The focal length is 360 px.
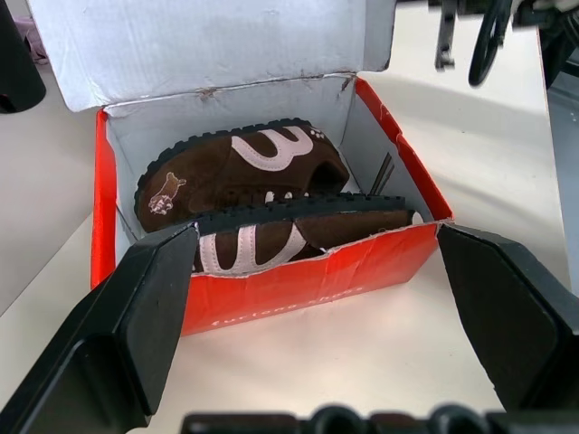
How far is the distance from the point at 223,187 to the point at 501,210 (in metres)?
0.243

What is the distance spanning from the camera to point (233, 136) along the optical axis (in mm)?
254

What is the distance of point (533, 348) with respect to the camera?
0.210 ft

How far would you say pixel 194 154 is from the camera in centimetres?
24.1

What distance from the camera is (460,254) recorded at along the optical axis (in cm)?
9.1

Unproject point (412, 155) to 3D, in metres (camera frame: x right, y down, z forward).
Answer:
(0.081, -0.042, 0.239)

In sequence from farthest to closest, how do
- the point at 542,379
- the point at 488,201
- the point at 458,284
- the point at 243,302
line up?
the point at 488,201, the point at 243,302, the point at 458,284, the point at 542,379

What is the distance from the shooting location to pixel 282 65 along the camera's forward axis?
0.851ft

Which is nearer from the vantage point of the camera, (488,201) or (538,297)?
(538,297)

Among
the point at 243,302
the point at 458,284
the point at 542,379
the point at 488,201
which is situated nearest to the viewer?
the point at 542,379

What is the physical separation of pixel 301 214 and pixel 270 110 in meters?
0.115

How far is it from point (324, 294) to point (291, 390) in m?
0.062

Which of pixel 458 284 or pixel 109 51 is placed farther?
pixel 109 51

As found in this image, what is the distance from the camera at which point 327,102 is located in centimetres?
29.3

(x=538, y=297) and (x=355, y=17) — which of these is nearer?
(x=538, y=297)

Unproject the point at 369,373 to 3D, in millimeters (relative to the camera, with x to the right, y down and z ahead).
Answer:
(50, 99, 226)

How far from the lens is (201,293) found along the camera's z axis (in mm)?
191

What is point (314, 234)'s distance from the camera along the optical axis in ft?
0.697

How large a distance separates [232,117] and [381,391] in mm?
220

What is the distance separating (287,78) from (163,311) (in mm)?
231

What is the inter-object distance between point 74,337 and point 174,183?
0.611 ft

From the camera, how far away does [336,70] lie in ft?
0.901

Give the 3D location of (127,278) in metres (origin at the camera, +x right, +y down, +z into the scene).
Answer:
(-0.031, 0.012, 0.068)
